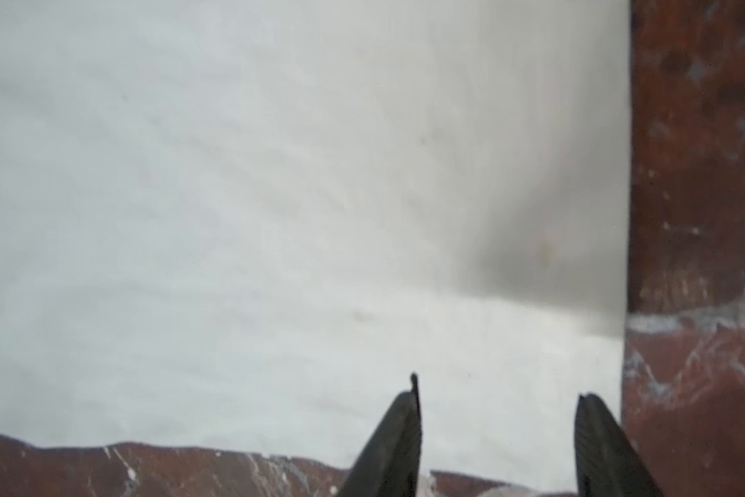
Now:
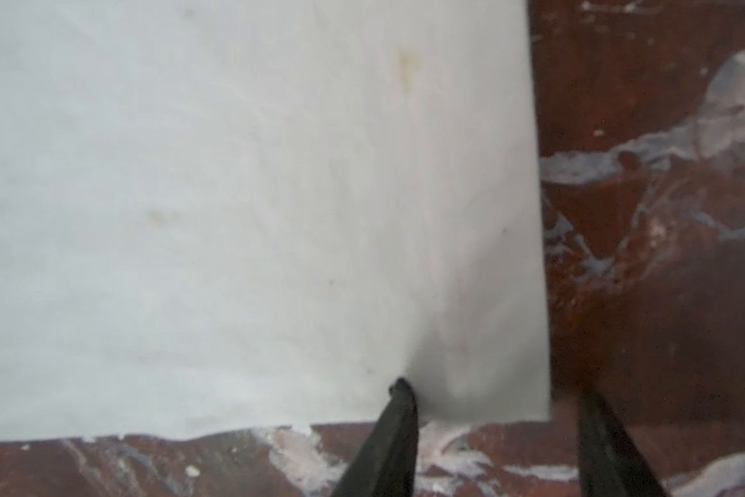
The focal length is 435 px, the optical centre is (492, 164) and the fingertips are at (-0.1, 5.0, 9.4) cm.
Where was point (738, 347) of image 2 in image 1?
out of view
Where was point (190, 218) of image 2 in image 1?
[380, 319]
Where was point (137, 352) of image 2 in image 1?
[322, 401]
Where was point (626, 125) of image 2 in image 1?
[687, 300]
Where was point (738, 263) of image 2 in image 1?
out of view
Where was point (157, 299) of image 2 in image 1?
[349, 369]
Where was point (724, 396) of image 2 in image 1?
out of view
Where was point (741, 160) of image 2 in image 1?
out of view
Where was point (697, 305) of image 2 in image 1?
[730, 426]
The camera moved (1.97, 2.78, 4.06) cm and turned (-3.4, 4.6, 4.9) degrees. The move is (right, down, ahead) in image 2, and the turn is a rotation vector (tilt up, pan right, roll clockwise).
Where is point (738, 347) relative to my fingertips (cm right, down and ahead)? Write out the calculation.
In image 1: out of view, so can't triangulate
Depth by eye ≈ 8.8 cm
Right of the camera ≈ 5.0 cm
Down from the camera ≈ 3.5 cm
Offset = (right, down, depth) - fingertips = (5.0, 3.5, 8.8) - (-0.1, 5.0, 9.4) = (5.1, -1.5, -0.6) cm
Would the fingertips close on that exact spot? no
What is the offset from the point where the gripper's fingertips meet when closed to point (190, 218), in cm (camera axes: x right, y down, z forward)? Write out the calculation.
In image 1: (380, 319)
Lens distortion: small
Corrected for the turn = (380, 319) rotated by (3.4, -4.6, -4.9) degrees = (357, 304)
Parallax in x = 357 - 190 = 167 px
Pixels from centre = 357 - 492 = -135 px
Depth = (focal length × move right - pixels from centre × move ahead) / parallax = (435 × 1.97 - (-135) × 4.06) / 167 = (856.95 - (-548.1)) / 167 = 1405.05 / 167 = 8.4 cm
Right of the camera = (x - centre x) × depth / focal length = (190 - 492) × 8.4 / 435 = -5.8 cm
Down from the camera = (y - centre y) × depth / focal length = (218 - 164) × 8.4 / 435 = 1.0 cm
Offset = (right, down, depth) - fingertips = (-5.8, 1.0, 8.4) - (-0.1, 5.0, 9.4) = (-5.7, -4.0, -1.0) cm
Would the fingertips close on that exact spot? no
